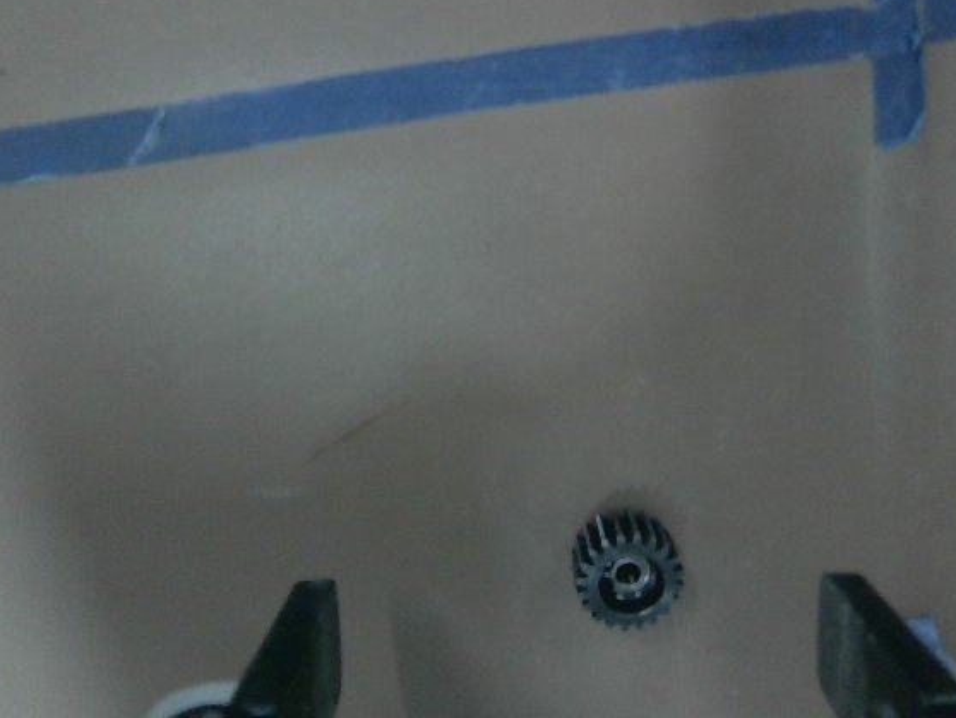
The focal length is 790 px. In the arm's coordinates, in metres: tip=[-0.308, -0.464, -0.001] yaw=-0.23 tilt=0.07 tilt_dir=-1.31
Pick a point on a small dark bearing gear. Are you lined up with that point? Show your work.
Small dark bearing gear: at (627, 564)
Going straight down, the gripper lands at: (572, 588)
Offset right in the picture ≈ 0.011 m
Offset up in the picture ≈ 0.004 m
Picture right, in the arm's axes = (cos(yaw), sin(yaw)) = (cos(-0.23), sin(-0.23)) = (0.974, -0.228)
Picture up, in the arm's axes = (-sin(yaw), cos(yaw)) = (0.228, 0.974)
Move = offset right * picture right + offset up * picture up = 0.011 * (0.974, -0.228) + 0.004 * (0.228, 0.974) = (0.012, 0.001) m
Goal = tip + move = (-0.308, -0.464) + (0.012, 0.001) = (-0.296, -0.463) m
Distance to move = sqrt(0.012^2 + 0.001^2) = 0.012 m
Lined up (within 0.02 m)? 0.012 < 0.02, so yes
